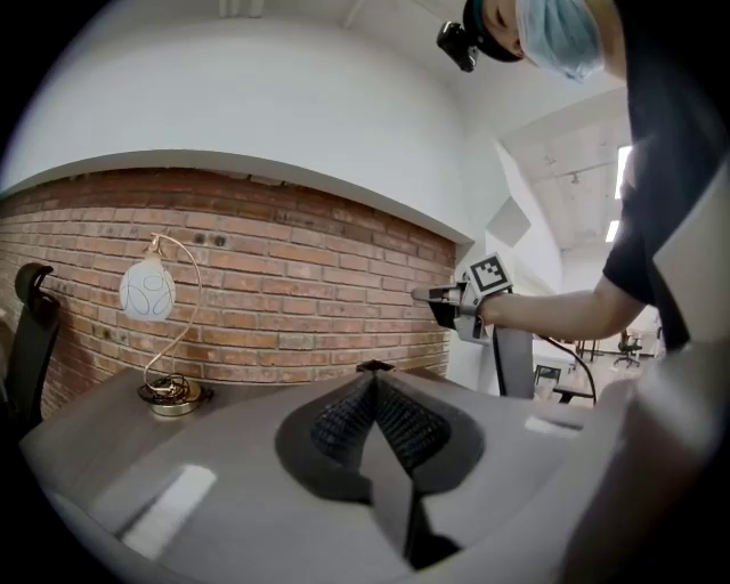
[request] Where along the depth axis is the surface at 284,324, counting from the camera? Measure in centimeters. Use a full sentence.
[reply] The depth of the surface at 284,324 is 51.9 cm.
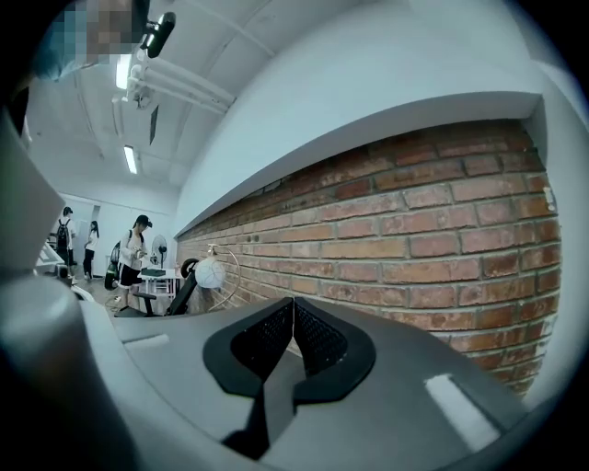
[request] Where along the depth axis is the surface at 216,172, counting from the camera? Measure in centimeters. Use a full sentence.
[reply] The depth of the surface at 216,172 is 87.0 cm.
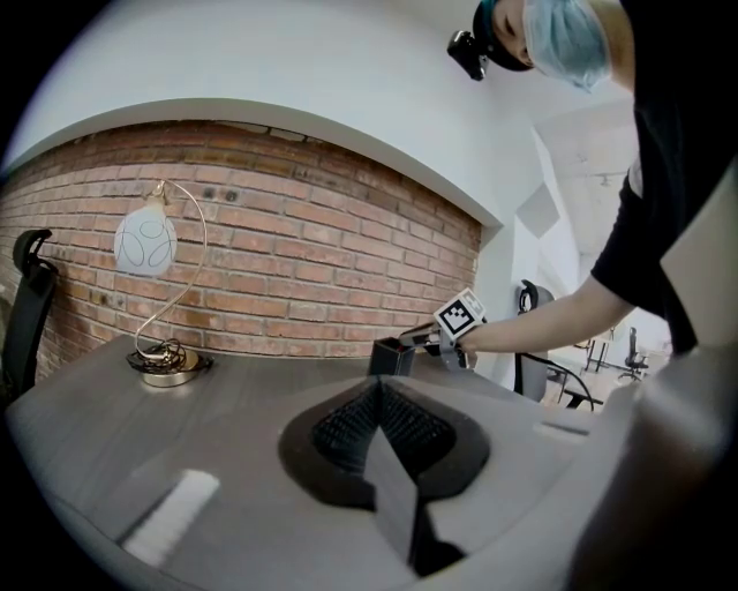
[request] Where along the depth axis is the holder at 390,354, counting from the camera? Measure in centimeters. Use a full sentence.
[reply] The depth of the holder at 390,354 is 41.2 cm.
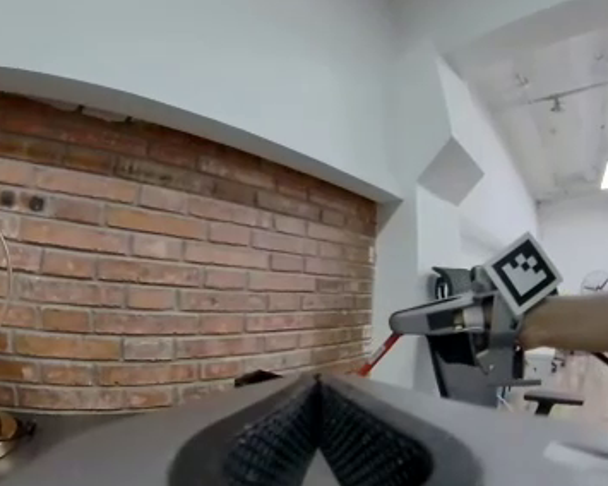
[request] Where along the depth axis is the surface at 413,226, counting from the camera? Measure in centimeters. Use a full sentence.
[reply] The depth of the surface at 413,226 is 89.5 cm.
